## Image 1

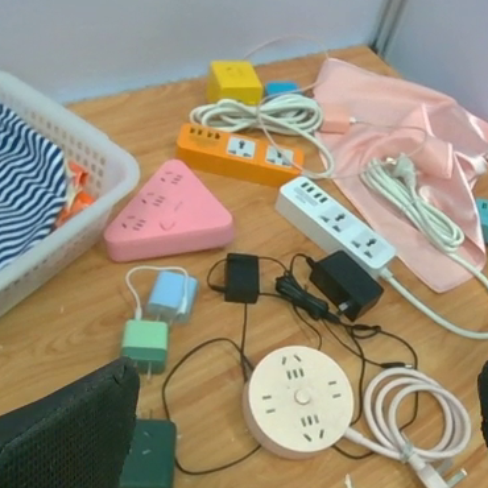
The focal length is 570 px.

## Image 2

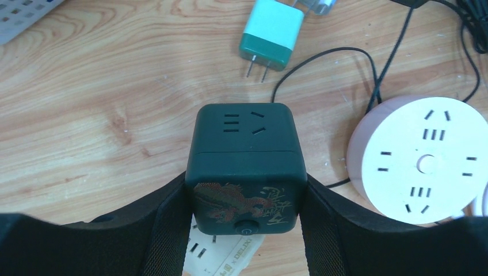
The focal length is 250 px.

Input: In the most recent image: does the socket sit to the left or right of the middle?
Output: Right.
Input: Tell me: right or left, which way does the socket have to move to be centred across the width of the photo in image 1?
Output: Left.
